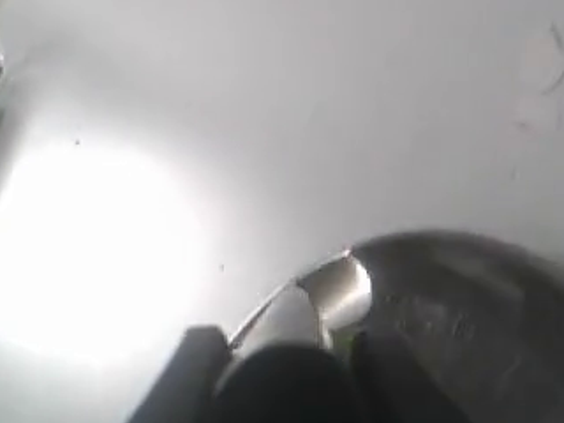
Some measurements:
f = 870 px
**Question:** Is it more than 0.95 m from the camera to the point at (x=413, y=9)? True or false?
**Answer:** false

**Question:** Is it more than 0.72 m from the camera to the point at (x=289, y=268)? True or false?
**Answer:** false

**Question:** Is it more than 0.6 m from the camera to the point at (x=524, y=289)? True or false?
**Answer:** false

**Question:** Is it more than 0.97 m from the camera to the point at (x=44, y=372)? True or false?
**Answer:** false

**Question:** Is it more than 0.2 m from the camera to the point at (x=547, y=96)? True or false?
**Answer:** true

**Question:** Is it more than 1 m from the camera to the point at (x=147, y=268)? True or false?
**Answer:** false

